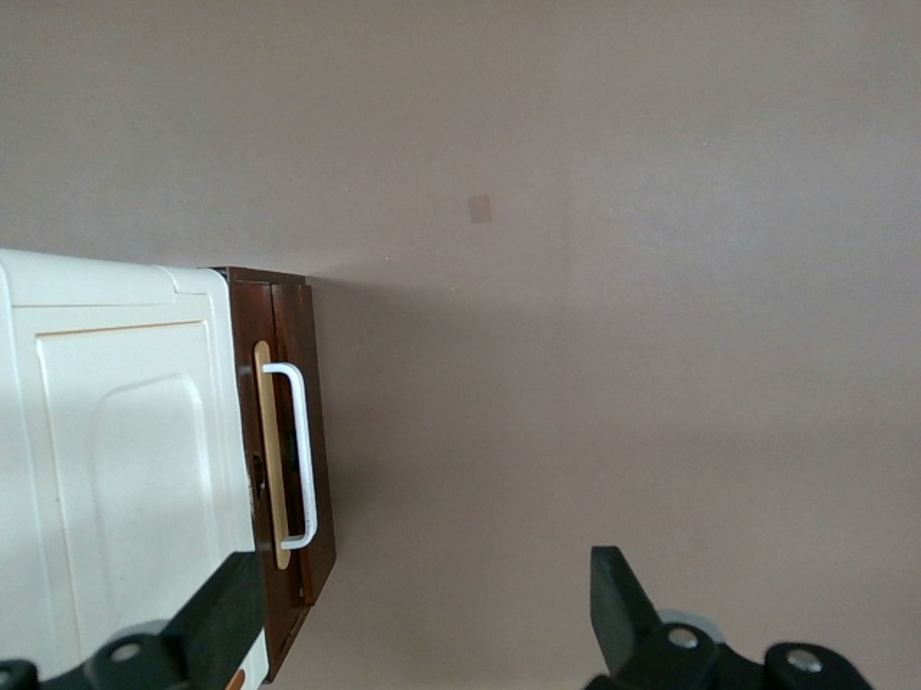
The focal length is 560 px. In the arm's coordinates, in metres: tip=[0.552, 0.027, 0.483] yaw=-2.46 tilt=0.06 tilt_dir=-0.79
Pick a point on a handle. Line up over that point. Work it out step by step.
Handle: pixel (305, 457)
Going straight down, the gripper lands at: (454, 352)
Gap right in the image ≈ -0.131 m
Gap up in the image ≈ -0.075 m
Image right, in the arm's axes = (cos(yaw), sin(yaw)) = (cos(-2.46), sin(-2.46)) = (-0.777, -0.630)
Image up, in the arm's axes = (-sin(yaw), cos(yaw)) = (0.630, -0.777)
Move = gap right · image right + gap up · image up = -0.131 · (-0.777, -0.630) + (-0.075) · (0.630, -0.777) = (0.055, 0.141) m
New position = tip + move = (0.552, 0.027) + (0.055, 0.141) = (0.607, 0.168) m
Distance to move = √(0.055² + 0.141²) = 0.151 m
Lined up to begin with (within 0.02 m)? 0.151 ≥ 0.02, so no
